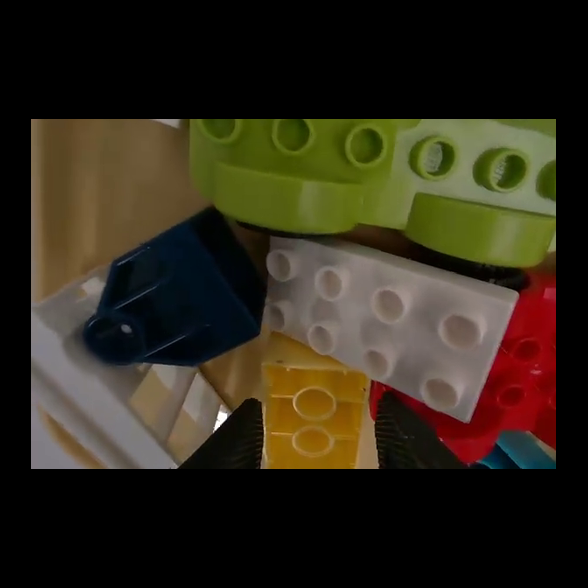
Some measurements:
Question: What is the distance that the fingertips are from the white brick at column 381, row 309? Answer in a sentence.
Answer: The distance separating the white brick at column 381, row 309 from the fingertips is 0.036 m.

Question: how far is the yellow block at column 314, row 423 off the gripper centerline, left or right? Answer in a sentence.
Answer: Measured left/right from the fingertips, the yellow block at column 314, row 423 sits 0.002 m to the left.

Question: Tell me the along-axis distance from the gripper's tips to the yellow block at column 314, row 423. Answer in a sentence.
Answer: The remaining forward travel before the fingers are even with the yellow block at column 314, row 423 is 0.006 m.

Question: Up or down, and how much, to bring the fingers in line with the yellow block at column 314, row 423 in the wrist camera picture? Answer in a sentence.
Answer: For the arm to point straight at the yellow block at column 314, row 423, its up/down shift in the gripper's own frame is 0.009 m down.

